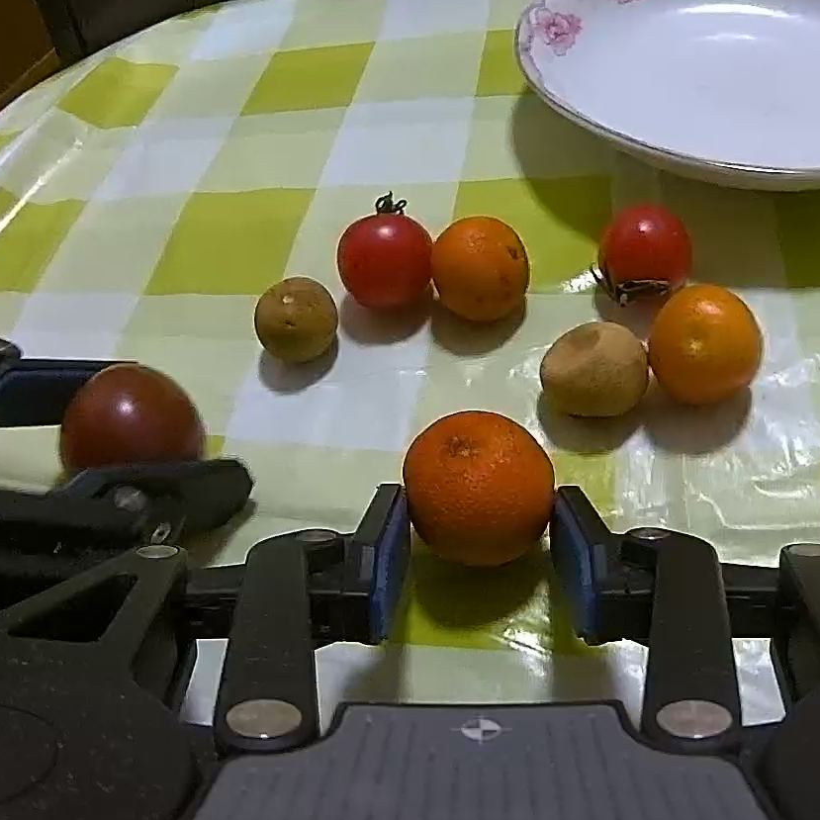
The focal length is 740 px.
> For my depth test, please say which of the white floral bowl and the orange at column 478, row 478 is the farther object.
the white floral bowl
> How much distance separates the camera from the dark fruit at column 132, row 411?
16.4 centimeters
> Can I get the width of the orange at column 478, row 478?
2.8 centimeters
